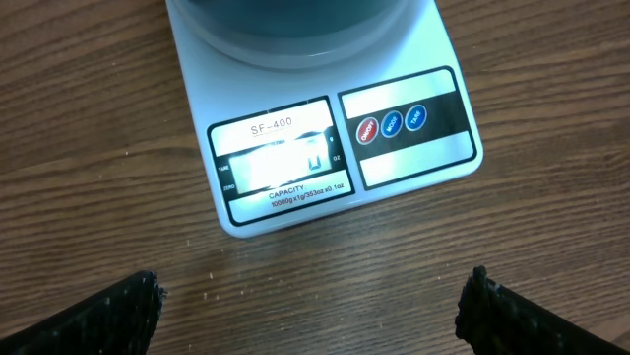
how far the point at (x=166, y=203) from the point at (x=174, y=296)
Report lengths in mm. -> Roughly 52 mm in a straight line.
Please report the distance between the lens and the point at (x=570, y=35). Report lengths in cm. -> The point at (x=570, y=35) sits about 21.3 cm away.
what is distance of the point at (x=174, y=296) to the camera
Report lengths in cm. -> I'd say 17.6 cm.
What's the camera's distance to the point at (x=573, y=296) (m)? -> The point at (x=573, y=296) sits about 0.183 m away.
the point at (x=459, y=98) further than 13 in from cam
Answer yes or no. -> No.
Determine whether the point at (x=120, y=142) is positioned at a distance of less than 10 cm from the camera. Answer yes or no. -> No.
